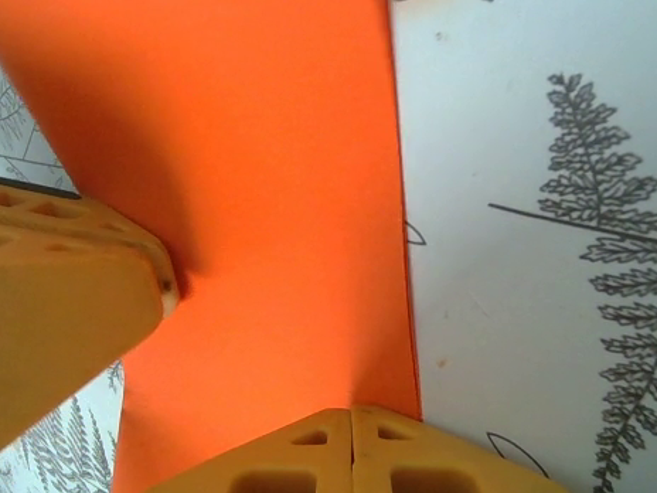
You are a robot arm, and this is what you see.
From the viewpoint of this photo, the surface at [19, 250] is 94 mm away.
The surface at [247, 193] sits 93 mm from the camera.
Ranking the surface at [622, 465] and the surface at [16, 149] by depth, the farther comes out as the surface at [16, 149].
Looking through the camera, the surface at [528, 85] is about 57 mm away.
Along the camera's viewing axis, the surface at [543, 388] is 67 mm out.
